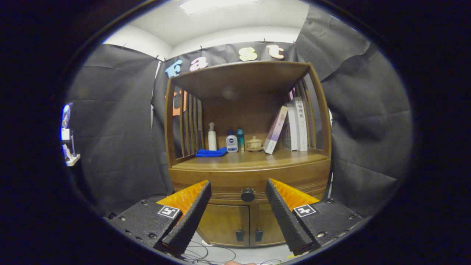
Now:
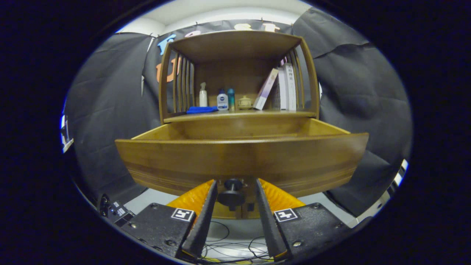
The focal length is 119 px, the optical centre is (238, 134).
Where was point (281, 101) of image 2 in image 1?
[292, 142]
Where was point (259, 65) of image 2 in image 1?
[267, 99]
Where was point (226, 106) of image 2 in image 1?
[235, 148]
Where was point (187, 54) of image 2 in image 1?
[192, 90]
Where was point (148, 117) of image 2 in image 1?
[158, 150]
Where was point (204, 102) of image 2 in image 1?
[213, 144]
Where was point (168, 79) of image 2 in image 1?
[175, 113]
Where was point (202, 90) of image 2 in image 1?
[211, 131]
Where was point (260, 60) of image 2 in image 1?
[268, 94]
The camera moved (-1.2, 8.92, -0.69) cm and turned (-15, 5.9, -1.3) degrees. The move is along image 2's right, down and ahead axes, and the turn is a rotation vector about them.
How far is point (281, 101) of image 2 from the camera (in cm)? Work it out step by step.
In image 1: (292, 142)
Lens distortion: too large to triangulate
Depth: about 50.7 cm
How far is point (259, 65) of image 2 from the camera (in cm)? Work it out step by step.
In image 1: (267, 99)
Lens distortion: too large to triangulate
Depth: about 59.5 cm
